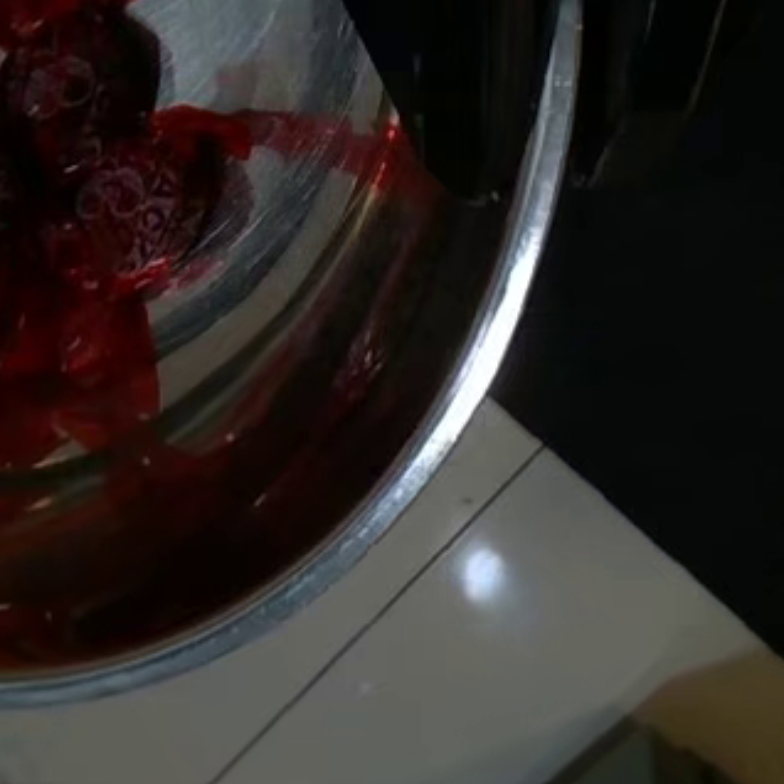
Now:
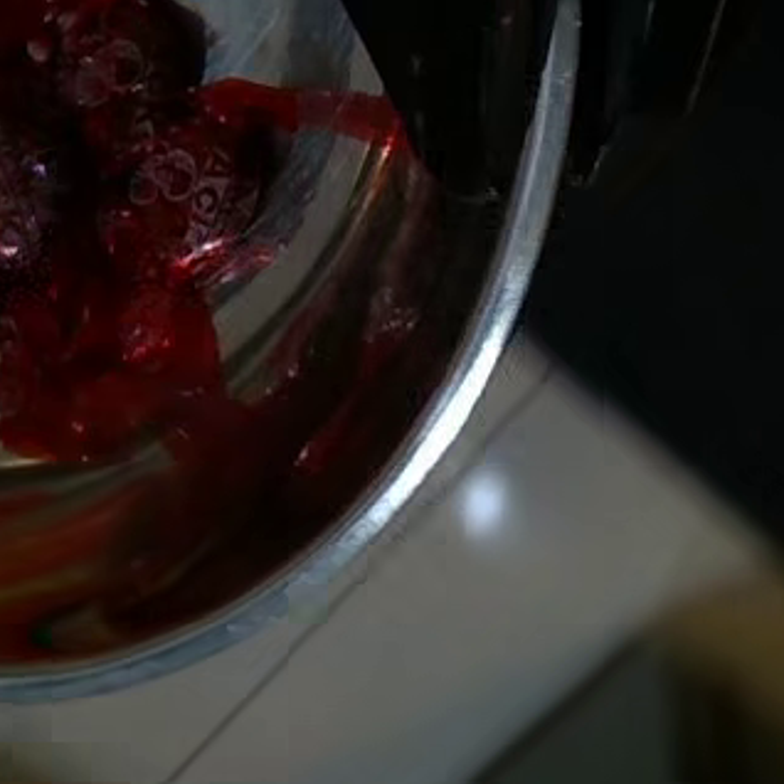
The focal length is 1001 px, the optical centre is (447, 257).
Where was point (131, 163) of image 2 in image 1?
moved
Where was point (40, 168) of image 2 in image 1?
moved
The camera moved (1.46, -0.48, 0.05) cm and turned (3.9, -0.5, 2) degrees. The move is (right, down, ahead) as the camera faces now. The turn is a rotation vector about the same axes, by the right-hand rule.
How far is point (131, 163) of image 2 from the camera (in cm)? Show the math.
Match in image 1: it moved, so can't triangulate
Depth ≈ 13.8 cm
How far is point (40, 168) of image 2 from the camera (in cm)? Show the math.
Match in image 1: it moved, so can't triangulate
Depth ≈ 15.5 cm
